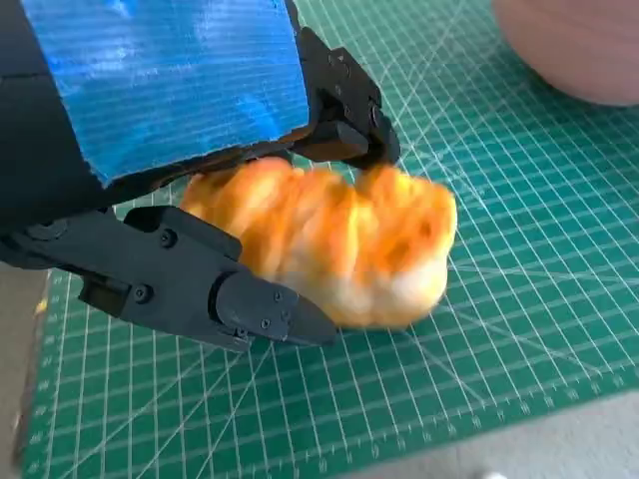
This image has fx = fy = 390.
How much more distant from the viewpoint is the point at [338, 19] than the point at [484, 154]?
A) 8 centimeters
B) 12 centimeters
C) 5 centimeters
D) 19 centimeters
A)

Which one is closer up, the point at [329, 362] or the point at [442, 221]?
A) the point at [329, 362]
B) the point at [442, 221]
B)

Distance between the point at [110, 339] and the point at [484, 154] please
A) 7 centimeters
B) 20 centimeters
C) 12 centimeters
B)

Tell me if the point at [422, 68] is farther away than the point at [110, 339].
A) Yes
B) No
A)

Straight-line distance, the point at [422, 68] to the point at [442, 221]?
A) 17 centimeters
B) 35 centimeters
A)

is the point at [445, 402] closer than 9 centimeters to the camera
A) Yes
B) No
B)

